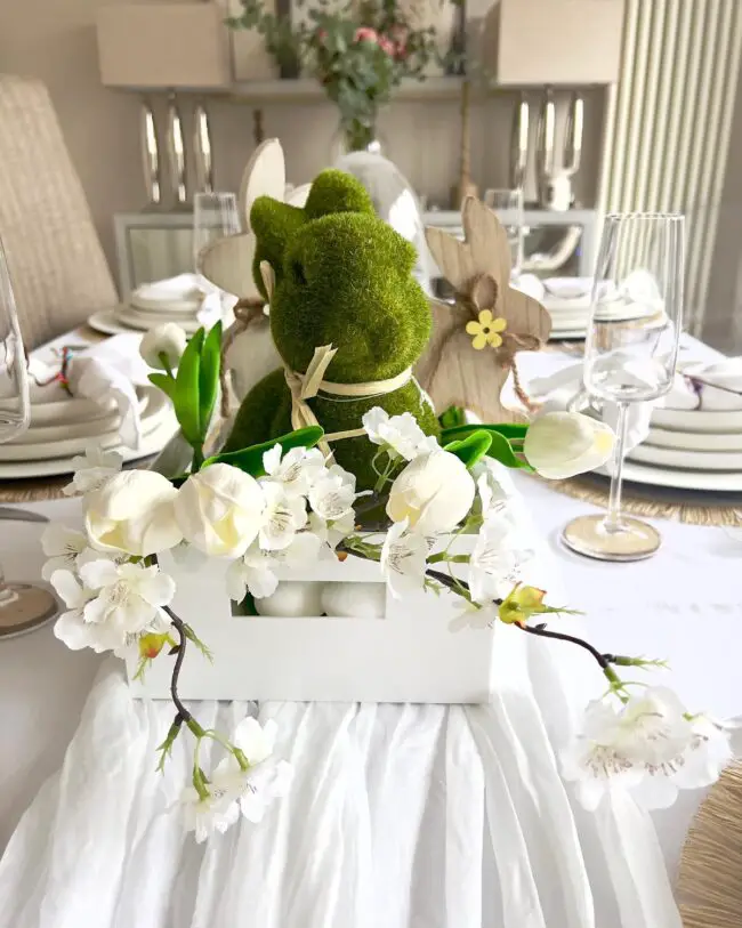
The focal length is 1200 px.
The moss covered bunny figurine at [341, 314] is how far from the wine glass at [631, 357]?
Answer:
25.0cm or so.
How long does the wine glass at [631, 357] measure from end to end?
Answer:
around 23.0cm
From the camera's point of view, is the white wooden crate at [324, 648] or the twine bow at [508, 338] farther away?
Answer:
The twine bow is farther.
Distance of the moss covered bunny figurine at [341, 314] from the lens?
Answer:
Maybe 63.5cm.
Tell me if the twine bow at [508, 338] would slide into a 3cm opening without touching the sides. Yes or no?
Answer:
No
